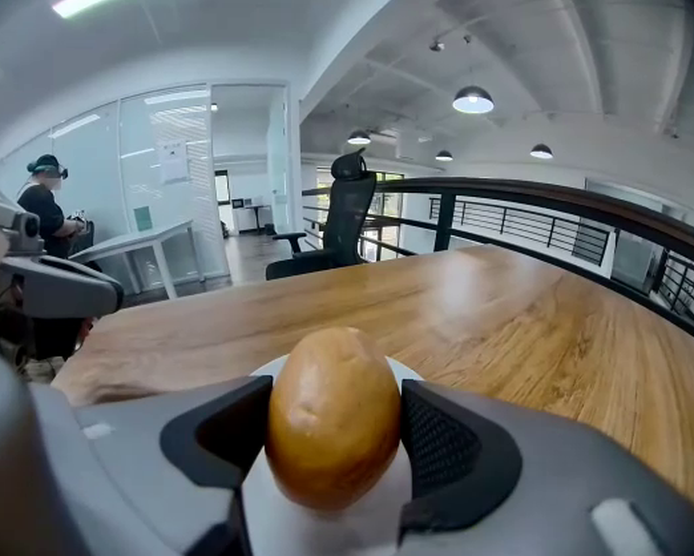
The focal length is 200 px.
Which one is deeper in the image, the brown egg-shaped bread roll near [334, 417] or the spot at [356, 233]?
The spot at [356, 233]
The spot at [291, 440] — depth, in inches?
2.4in
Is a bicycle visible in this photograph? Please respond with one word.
No
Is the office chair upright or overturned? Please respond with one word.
Upright
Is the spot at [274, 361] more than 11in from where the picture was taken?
No
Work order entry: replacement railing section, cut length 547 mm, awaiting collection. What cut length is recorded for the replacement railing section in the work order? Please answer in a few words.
547 mm
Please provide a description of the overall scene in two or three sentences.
A gripper with dark pads holds a smooth, brown, egg-shaped item above a round white object on a wooden table. Behind the table are a black office chair, a dark railing and a glass partition, with a person in dark clothing standing to the left. Dome-shaped lamps hang from the pale ceiling of the room.
